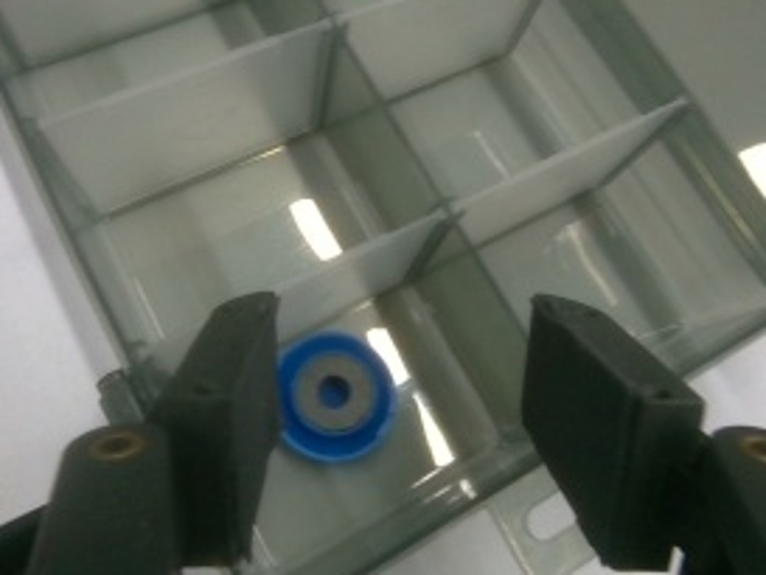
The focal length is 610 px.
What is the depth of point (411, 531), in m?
0.102
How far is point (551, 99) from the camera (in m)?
0.177
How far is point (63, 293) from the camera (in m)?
0.144
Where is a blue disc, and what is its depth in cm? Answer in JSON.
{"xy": [338, 388], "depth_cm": 13.9}
